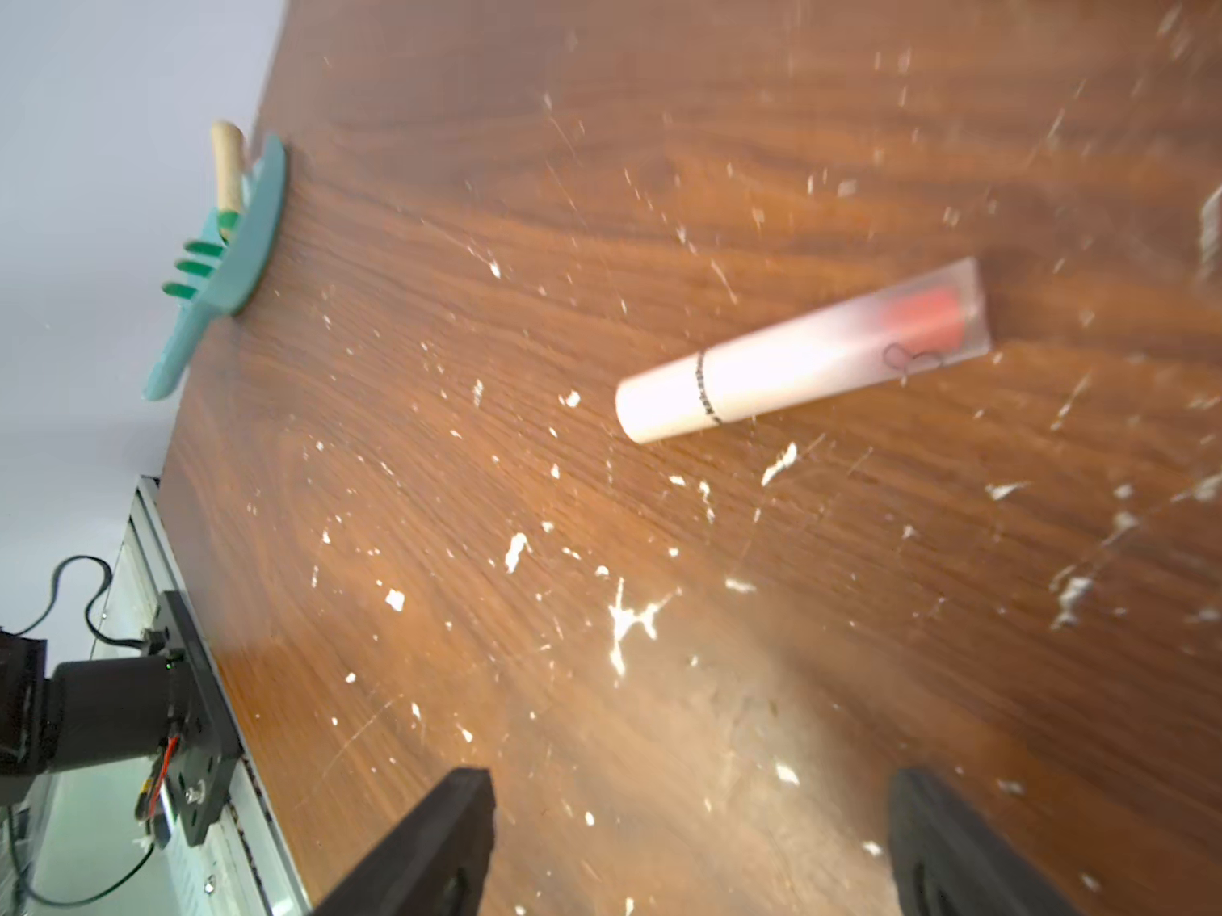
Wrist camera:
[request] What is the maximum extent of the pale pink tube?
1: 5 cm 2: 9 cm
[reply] 2: 9 cm
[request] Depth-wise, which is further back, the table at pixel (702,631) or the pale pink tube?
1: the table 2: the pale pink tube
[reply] 1: the table
